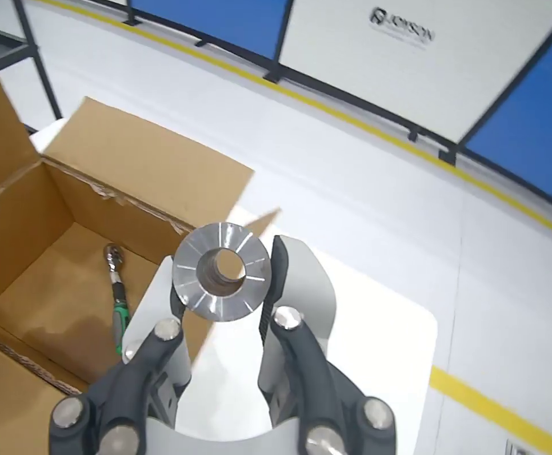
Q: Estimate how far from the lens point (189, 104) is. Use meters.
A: 1.83 m
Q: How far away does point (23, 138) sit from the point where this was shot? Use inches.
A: 13 in
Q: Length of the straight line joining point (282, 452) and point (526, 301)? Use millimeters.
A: 2056 mm
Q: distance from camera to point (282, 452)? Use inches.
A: 2 in
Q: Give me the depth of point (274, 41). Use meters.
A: 2.21 m
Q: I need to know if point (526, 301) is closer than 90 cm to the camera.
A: No
